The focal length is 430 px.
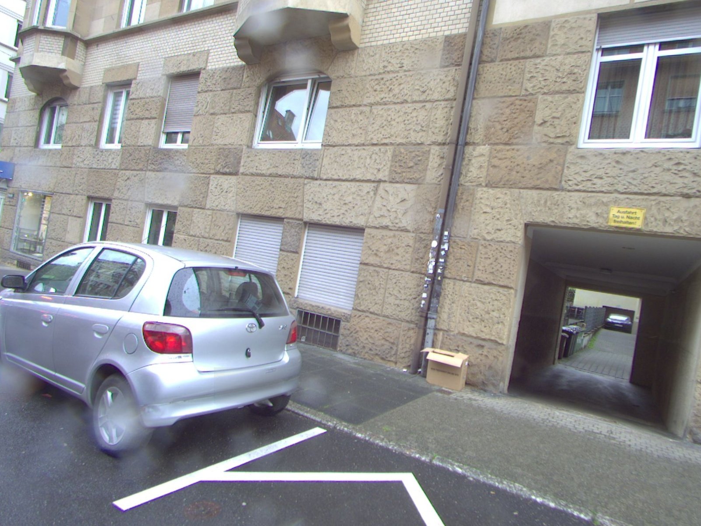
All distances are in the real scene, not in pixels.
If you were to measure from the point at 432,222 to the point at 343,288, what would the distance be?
2.01 m

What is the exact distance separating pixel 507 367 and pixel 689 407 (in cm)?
222

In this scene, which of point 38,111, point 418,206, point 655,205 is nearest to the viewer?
point 655,205

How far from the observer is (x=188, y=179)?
34.1 feet

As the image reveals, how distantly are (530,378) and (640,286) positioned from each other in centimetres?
563

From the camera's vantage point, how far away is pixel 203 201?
394 inches

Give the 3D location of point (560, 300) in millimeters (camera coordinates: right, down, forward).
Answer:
(6639, 1157, 13236)

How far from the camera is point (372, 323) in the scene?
7185mm

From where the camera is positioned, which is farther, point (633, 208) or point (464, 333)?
point (464, 333)

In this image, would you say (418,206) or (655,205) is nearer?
(655,205)

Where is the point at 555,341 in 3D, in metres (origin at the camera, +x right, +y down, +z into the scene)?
(6.58, 2.42, 13.41)

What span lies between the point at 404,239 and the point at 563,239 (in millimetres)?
2631

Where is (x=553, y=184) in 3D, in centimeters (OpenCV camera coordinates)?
(279, -104, 580)

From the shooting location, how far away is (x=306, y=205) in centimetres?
822

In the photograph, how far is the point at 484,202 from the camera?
20.7 feet

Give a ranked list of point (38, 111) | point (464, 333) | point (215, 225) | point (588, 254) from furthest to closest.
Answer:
1. point (38, 111)
2. point (215, 225)
3. point (588, 254)
4. point (464, 333)

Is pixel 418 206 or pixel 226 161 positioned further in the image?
pixel 226 161

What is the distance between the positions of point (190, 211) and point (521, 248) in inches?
294

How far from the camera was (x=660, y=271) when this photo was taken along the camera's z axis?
8.61 metres

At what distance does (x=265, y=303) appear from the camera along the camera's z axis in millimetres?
4207

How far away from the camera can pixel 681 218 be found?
4923 millimetres

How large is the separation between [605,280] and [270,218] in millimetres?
10487

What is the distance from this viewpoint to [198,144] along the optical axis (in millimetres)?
10336
